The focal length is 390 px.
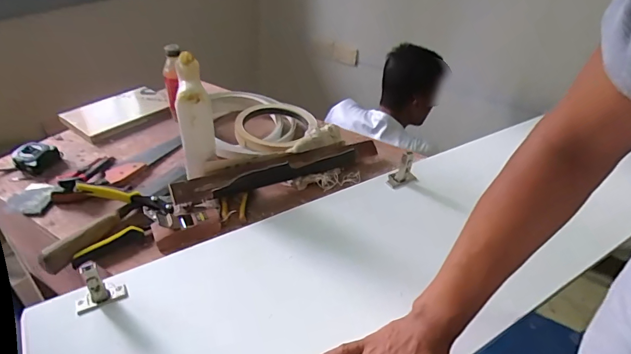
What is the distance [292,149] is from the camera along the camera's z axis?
820 millimetres

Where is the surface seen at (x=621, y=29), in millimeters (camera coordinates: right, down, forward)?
(215, -104, 277)

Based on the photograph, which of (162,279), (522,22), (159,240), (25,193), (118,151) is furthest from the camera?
(522,22)

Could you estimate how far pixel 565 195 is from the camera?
0.377 metres

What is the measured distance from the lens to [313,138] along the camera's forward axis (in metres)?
0.847

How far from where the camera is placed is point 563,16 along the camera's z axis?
54.85 inches

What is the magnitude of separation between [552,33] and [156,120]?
54.30 inches

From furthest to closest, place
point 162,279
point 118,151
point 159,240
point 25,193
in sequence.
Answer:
1. point 118,151
2. point 25,193
3. point 159,240
4. point 162,279

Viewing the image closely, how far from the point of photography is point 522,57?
56.87 inches

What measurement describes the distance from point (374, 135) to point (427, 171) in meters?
0.479

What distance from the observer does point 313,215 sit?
70.4 centimetres

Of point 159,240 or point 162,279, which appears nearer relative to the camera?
point 162,279

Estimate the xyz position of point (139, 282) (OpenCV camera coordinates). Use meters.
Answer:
(-0.253, 0.152, 0.566)

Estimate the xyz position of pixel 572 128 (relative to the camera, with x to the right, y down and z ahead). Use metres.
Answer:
(0.226, -0.043, 0.347)

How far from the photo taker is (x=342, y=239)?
683mm

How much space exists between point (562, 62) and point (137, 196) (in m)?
1.549

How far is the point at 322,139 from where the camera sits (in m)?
0.852

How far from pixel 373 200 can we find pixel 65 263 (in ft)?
1.705

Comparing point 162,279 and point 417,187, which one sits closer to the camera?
point 162,279

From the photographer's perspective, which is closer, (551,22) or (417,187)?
(417,187)

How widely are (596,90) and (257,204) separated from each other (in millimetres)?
564

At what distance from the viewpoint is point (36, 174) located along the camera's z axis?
789 millimetres

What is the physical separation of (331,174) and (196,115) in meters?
0.310
